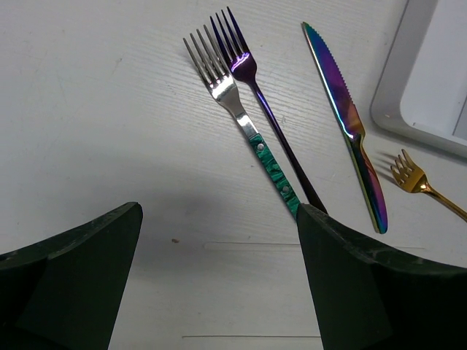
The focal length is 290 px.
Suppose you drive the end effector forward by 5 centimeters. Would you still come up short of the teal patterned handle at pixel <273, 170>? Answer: yes
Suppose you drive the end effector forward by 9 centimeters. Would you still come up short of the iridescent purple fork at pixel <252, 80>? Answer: yes
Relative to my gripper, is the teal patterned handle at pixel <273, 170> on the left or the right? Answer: right
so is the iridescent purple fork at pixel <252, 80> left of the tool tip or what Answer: no
